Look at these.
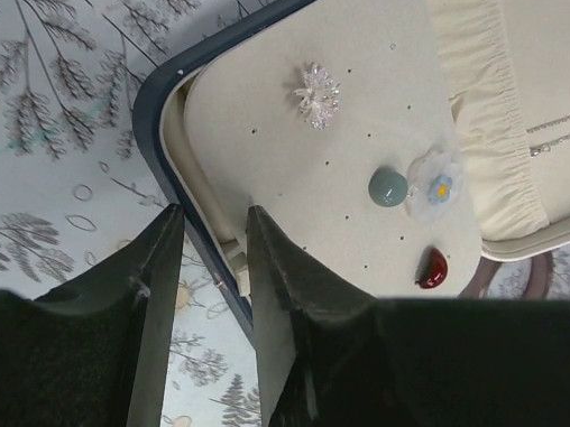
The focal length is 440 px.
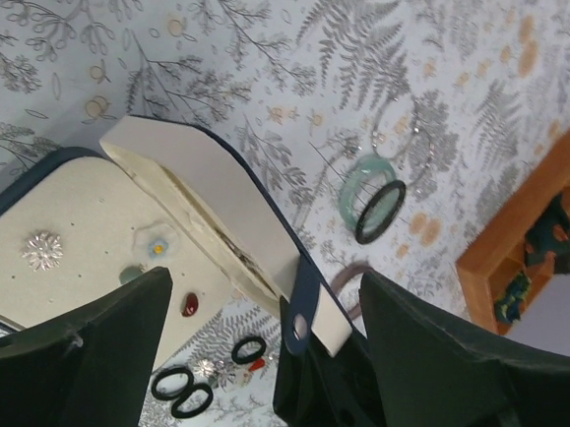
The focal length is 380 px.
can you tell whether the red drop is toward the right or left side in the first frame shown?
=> Right
